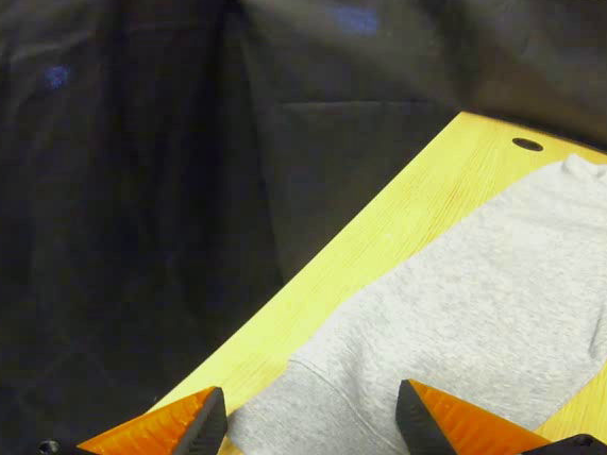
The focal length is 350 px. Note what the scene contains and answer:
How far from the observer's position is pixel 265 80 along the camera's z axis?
582 millimetres

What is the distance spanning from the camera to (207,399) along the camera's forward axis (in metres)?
0.12

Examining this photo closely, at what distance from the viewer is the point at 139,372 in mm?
485

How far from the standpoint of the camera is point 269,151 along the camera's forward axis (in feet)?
2.21

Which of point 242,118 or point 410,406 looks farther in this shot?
point 242,118

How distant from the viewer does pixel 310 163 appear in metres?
0.67

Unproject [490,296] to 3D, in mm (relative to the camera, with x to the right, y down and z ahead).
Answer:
(113, 46, 180)

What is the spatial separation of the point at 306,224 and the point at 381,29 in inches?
19.32

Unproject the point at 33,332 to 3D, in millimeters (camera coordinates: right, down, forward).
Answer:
(-344, 143, 311)

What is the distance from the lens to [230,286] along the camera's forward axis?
2.208 ft

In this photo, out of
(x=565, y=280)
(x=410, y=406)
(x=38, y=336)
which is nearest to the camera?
(x=410, y=406)

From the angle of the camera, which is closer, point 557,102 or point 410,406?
point 410,406

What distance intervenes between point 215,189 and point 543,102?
613 mm

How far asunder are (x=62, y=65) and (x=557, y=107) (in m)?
0.72

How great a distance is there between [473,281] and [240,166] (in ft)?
1.69

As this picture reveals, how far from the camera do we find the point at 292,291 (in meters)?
0.20

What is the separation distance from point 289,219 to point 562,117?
24.47 inches

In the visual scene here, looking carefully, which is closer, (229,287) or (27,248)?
(27,248)

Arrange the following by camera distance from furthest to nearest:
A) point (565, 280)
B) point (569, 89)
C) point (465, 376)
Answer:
point (569, 89), point (565, 280), point (465, 376)

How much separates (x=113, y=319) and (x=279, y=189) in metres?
0.45

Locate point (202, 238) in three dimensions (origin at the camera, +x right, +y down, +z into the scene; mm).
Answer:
(-176, 21, 575)

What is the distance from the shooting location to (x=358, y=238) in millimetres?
248

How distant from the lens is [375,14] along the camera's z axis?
0.47 metres
